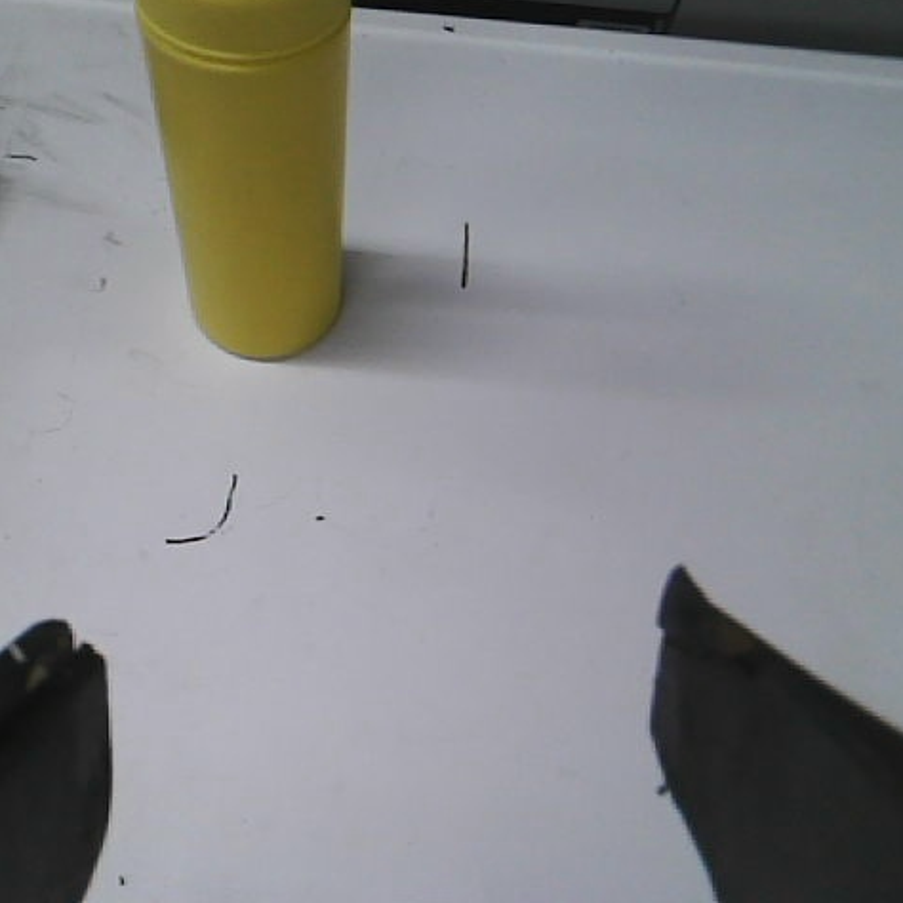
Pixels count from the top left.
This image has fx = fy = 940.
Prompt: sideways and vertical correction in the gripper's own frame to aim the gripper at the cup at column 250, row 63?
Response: Left by 1.3 inches / up by 2.9 inches.

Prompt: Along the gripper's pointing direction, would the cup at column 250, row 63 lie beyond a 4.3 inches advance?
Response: Yep.

